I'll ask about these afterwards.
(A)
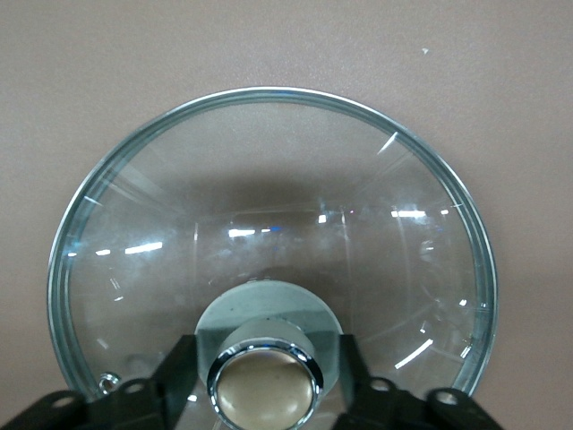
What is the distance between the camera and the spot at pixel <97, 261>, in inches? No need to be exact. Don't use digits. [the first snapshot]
Eight inches.

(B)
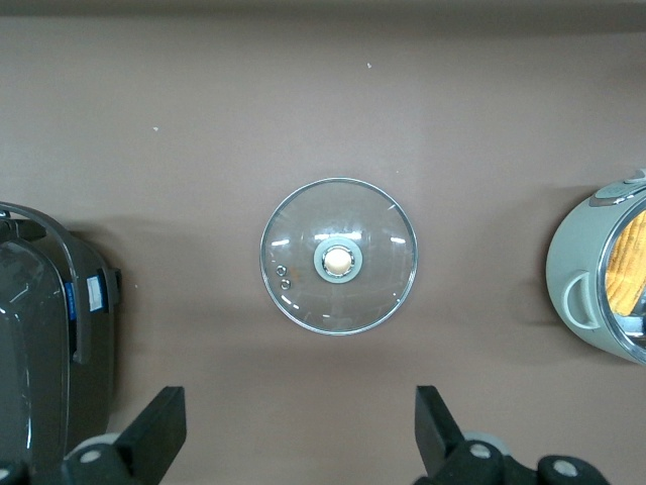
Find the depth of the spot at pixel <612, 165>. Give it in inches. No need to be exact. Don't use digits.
Twenty-three inches.

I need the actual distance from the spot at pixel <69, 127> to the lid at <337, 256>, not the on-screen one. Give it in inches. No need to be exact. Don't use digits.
Eighteen inches.

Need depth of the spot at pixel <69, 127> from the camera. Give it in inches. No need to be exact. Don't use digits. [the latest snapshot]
Twenty-four inches.

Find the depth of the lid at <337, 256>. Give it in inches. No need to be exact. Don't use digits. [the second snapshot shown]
Twenty-three inches.

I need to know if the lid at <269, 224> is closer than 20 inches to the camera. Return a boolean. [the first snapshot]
True

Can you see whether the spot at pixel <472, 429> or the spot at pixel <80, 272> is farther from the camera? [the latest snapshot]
The spot at pixel <472, 429>.

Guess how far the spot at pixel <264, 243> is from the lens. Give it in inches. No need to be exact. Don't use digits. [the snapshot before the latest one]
Seven inches.

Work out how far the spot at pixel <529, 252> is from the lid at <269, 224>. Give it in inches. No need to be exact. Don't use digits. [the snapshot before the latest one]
Six inches.

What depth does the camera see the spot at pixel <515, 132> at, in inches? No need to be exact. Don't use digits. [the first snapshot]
Seven inches.

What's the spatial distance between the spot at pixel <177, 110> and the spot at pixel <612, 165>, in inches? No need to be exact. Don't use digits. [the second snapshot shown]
Twenty-six inches.

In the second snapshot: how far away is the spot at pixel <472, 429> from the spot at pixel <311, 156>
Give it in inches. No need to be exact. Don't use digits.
Twenty inches.

